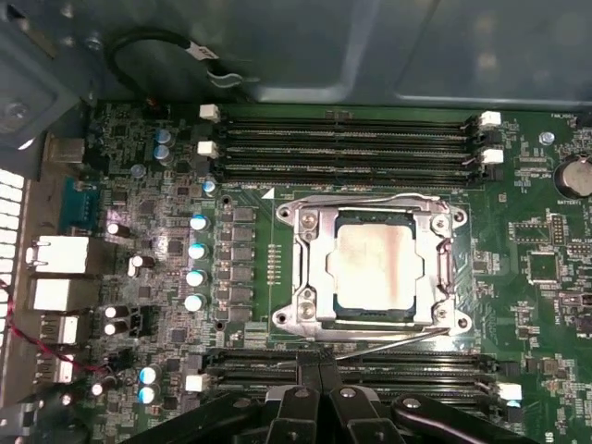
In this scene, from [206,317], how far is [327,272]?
0.220 ft

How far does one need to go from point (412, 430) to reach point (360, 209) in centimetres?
11.2

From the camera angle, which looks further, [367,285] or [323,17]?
[367,285]

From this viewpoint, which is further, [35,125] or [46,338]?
[46,338]

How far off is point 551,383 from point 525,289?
0.048 m

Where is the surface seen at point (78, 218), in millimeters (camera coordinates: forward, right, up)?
(189, -112, 4)

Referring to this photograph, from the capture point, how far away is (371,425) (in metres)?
0.090

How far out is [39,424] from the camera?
0.164m

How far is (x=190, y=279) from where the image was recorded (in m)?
0.185

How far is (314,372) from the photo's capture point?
0.438 ft

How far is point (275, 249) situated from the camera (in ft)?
0.642

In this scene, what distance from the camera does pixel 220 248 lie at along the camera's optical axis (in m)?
0.195

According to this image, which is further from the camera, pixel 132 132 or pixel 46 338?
pixel 132 132

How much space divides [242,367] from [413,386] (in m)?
0.086

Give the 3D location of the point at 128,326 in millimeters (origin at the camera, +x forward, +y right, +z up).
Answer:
(180, -82, -50)

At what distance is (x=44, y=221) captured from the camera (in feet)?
0.573

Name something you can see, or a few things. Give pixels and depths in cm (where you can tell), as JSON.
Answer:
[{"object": "cpu cover", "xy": [314, 267], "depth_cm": 18.8}, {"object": "thin silver wire lever", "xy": [403, 341]}]

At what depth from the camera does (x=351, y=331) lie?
0.617 ft
